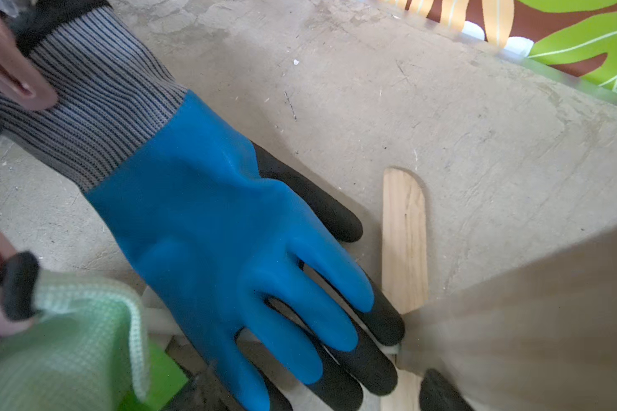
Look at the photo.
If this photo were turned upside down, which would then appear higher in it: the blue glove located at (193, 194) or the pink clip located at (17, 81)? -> the blue glove
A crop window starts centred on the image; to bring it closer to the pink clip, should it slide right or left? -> left
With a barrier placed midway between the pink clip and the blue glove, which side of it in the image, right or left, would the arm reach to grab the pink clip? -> left
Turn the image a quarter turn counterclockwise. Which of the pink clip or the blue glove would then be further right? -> the blue glove
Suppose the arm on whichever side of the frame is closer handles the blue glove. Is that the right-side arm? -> no
